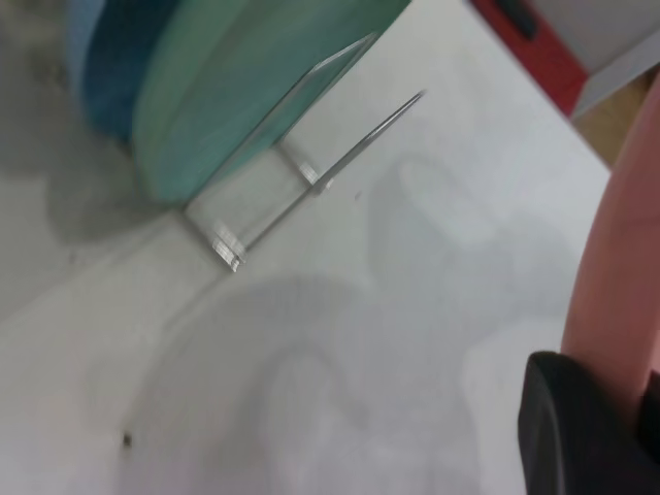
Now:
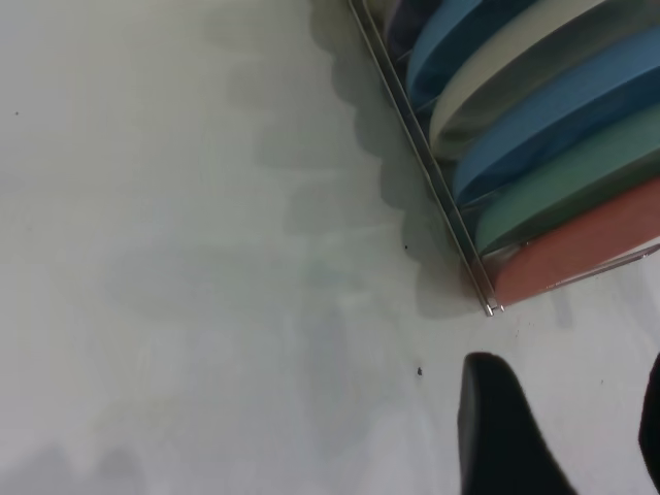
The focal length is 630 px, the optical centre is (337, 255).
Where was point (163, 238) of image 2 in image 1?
out of view
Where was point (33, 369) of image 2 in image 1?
out of view
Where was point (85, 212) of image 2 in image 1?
out of view
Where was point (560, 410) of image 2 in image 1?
[385, 361]
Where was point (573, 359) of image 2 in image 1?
[394, 286]
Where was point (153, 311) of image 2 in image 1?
out of view
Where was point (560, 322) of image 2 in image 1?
[367, 246]
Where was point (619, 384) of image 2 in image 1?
[464, 287]
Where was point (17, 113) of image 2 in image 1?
out of view
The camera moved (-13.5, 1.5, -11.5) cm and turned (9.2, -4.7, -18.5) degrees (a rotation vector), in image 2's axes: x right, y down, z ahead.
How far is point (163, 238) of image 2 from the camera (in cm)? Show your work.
Match in image 1: out of view, so can't triangulate
Depth by eye ≈ 28.8 cm
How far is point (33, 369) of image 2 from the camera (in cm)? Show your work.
Match in image 1: out of view, so can't triangulate
Depth by eye ≈ 23.4 cm
